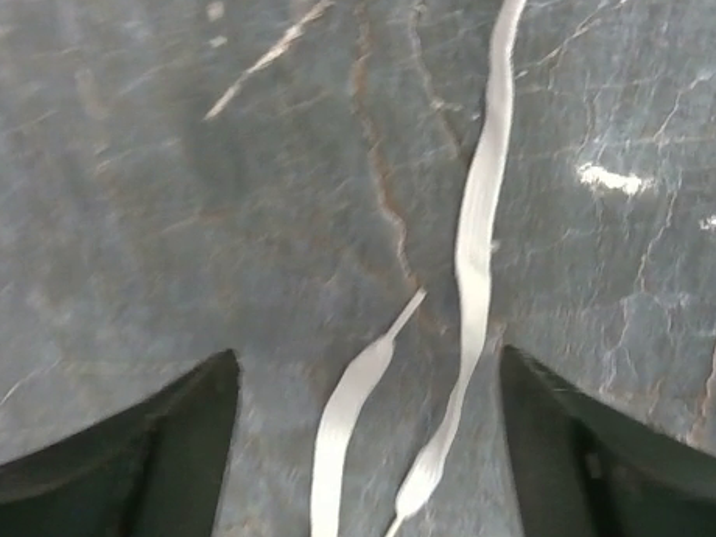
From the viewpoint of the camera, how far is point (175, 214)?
7.01 inches

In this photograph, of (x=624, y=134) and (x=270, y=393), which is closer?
(x=624, y=134)

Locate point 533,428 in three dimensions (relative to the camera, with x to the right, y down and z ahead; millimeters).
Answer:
(35, 32, 119)

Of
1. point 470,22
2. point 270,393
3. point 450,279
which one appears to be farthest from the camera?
point 270,393

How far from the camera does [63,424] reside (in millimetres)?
215

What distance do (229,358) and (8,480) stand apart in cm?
7.1

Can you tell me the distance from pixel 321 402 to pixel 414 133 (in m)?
0.089

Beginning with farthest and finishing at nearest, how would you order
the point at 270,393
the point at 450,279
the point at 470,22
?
the point at 270,393 > the point at 450,279 > the point at 470,22

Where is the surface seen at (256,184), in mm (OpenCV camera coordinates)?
(-28, -23, 170)

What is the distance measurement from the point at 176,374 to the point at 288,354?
40 millimetres

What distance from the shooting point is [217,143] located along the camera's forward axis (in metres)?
0.168

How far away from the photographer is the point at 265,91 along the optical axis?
0.161 m

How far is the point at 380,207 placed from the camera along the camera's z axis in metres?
0.167

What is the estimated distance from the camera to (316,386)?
7.55 inches

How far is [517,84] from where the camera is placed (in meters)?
0.149

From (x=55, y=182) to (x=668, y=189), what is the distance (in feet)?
0.556

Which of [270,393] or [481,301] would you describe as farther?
[270,393]

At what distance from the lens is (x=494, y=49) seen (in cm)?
14.8

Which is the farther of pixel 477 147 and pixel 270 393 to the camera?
pixel 270 393

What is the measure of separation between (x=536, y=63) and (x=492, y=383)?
0.091 metres

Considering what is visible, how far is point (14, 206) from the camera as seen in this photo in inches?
7.33

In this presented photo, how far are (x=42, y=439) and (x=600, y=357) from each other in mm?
192

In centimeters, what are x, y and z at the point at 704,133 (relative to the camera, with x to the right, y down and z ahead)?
(8.4, -3.3, 14.6)
